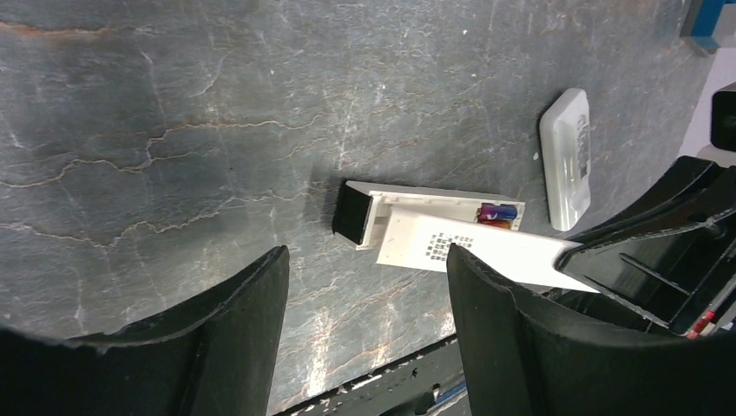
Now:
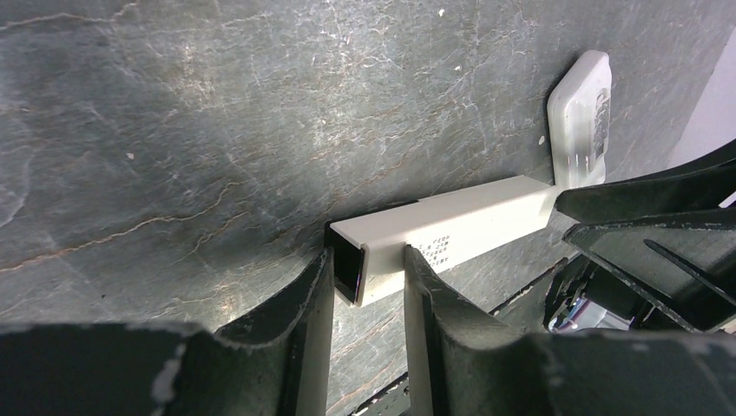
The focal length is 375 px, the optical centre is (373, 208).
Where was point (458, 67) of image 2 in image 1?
[474, 74]
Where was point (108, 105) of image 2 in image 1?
[269, 36]
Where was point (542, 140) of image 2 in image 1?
[536, 157]
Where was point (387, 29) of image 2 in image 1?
[430, 33]
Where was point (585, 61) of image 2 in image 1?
[568, 93]
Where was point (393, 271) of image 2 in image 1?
moved
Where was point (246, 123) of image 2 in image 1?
[338, 72]
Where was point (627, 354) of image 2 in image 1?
on the gripper
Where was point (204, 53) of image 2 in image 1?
[324, 19]
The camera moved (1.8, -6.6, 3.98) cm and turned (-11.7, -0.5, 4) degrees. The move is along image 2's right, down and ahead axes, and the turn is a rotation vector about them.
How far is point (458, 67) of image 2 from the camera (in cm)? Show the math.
Match in image 1: (474, 74)
Lens distortion: small
Corrected for the turn = (474, 74) rotated by (11.7, 0.5, -4) degrees = (475, -29)
Disparity in y = -29 - 67 = -96 px
Pixels from centre = -29 - 208 = -237 px
Depth = (focal length * move down - pixels from centre * move ahead) / disparity = (375 * (-6.6) - (-237) * 3.98) / (-96) = (-2475 - (-943.26)) / (-96) = -1531.74 / (-96) = 16.0 cm
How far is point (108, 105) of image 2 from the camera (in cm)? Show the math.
Match in image 1: (269, 36)
Lens distortion: small
Corrected for the turn = (269, 36) rotated by (11.7, 0.5, -4) degrees = (244, -58)
Disparity in y = -58 - 105 = -163 px
Pixels from centre = -58 - 208 = -266 px
Depth = (focal length * move down - pixels from centre * move ahead) / disparity = (375 * (-6.6) - (-266) * 3.98) / (-163) = (-2475 - (-1058.68)) / (-163) = -1416.32 / (-163) = 8.7 cm
